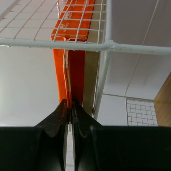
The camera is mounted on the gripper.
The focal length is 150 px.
Q1. How far do the fingertips need to slide left or right to match up with the flat orange razor pack at (78, 74)?
A1. Right 0.9 cm

